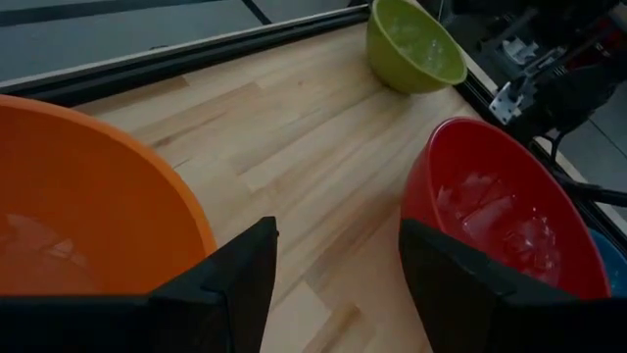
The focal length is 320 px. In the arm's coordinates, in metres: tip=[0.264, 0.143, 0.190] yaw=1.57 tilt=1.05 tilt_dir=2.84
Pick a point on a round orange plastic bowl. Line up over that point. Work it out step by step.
Round orange plastic bowl: pixel (105, 231)
Where the gripper would land: (218, 331)
Error right in the image ≈ -0.097 m
Error up in the image ≈ 0.054 m
Image right, in the arm's axes = (cos(yaw), sin(yaw)) = (cos(1.57), sin(1.57)) = (0.001, 1.000)
Image up, in the arm's axes = (-sin(yaw), cos(yaw)) = (-1.000, 0.001)
Move = error right × image right + error up × image up = -0.097 × (0.001, 1.000) + 0.054 × (-1.000, 0.001) = (-0.054, -0.097) m
Target = tip + move = (0.264, 0.143) + (-0.054, -0.097) = (0.210, 0.046) m
Length of the move = √((-0.054)² + (-0.097)²) = 0.111 m
Lined up before the move (within 0.02 m)? 0.111 ≥ 0.02, so no
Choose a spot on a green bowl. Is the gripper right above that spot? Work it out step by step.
Green bowl: pixel (406, 60)
Where the gripper would land: (218, 331)
Error right in the image ≈ 0.179 m
Error up in the image ≈ 0.349 m
Image right, in the arm's axes = (cos(yaw), sin(yaw)) = (cos(1.57), sin(1.57)) = (0.001, 1.000)
Image up, in the arm's axes = (-sin(yaw), cos(yaw)) = (-1.000, 0.001)
Move = error right × image right + error up × image up = 0.179 × (0.001, 1.000) + 0.349 × (-1.000, 0.001) = (-0.349, 0.179) m
Target = tip + move = (0.264, 0.143) + (-0.349, 0.179) = (-0.085, 0.322) m
Length of the move = √((-0.349)² + 0.179²) = 0.392 m
Lined up (within 0.02 m)? 0.392 ≥ 0.02, so no
